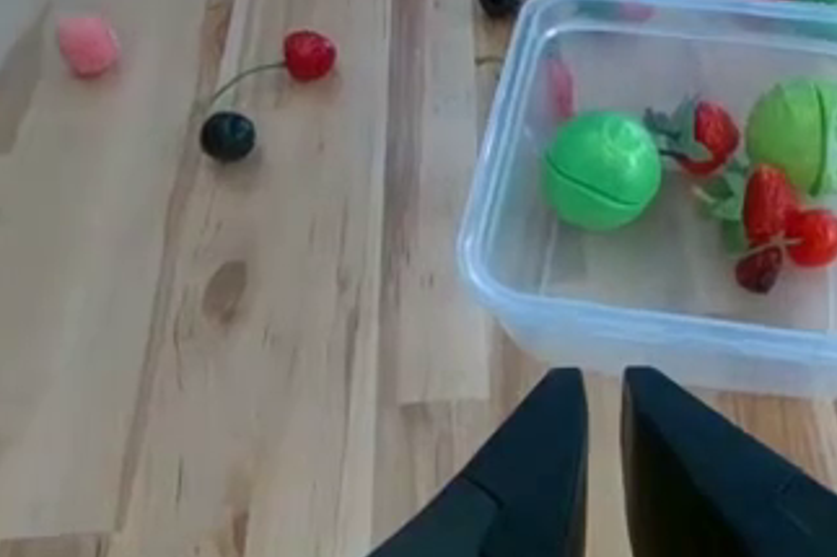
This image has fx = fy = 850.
[request] Is the breadth of the strawberry at (698, 130) smaller than 10mm? (Y/N)
[reply] N
